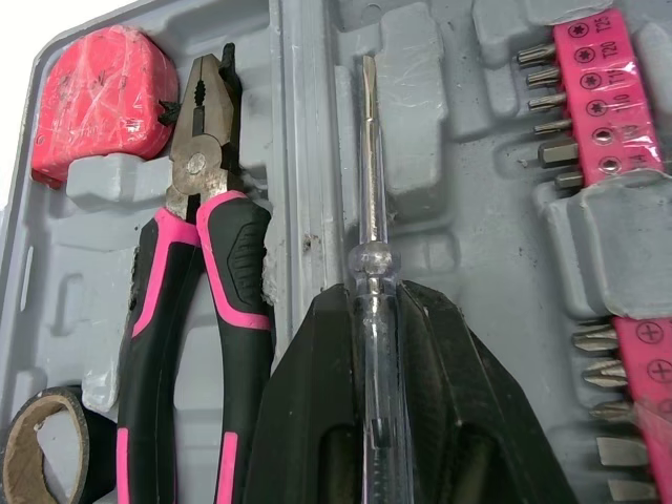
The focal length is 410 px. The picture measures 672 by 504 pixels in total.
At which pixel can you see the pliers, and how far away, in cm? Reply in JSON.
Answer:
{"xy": [201, 179], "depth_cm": 13.5}

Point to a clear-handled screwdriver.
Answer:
(368,158)

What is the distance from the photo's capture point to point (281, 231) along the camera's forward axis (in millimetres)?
118

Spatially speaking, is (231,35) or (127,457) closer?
(127,457)

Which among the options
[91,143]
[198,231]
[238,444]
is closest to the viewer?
[238,444]

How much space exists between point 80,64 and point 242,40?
73 millimetres

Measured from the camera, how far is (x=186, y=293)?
136 mm

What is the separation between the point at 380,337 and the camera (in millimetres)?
92

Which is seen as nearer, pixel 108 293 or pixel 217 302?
pixel 217 302

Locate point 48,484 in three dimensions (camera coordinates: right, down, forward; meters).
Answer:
(-0.097, 0.076, 0.138)

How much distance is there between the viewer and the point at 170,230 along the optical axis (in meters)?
0.131

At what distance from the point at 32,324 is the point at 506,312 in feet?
0.543

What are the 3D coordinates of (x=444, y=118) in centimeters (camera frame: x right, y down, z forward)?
(2.9, -3.8, 11.4)

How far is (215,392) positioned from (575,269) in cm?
10.4

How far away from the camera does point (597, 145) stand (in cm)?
9.9

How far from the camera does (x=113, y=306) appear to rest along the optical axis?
0.450 feet

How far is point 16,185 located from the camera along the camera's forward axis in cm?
16.4

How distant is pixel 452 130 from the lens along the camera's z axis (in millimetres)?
123

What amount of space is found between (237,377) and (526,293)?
0.078 meters
